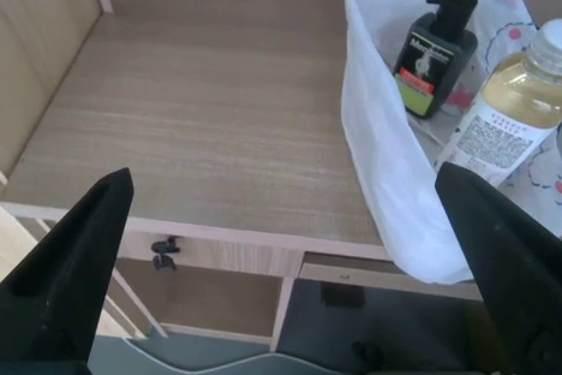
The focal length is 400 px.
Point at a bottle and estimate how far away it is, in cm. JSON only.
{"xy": [527, 96], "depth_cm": 28.8}
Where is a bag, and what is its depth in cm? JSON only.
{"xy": [394, 150], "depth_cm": 31.4}
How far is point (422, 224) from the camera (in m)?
0.31
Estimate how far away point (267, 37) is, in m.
0.54
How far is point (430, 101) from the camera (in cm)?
43.7
